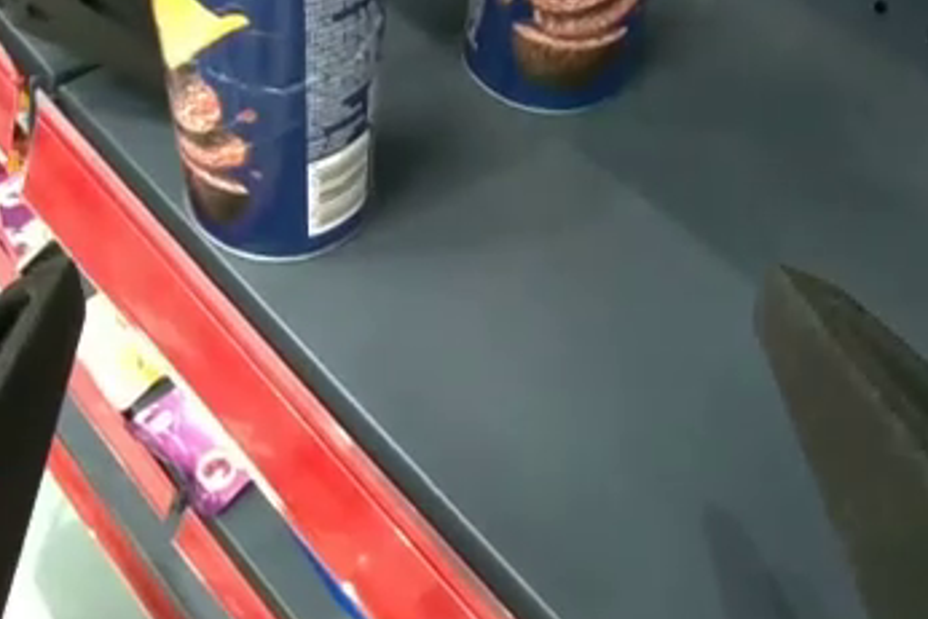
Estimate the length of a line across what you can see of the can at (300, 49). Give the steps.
Actual span: about 5.7 cm
Edges: (162, 49), (376, 49)
Span in pixels = 376 - 162 = 214 px
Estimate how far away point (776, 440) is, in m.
0.260
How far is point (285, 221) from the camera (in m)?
0.275
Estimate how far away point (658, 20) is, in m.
0.371
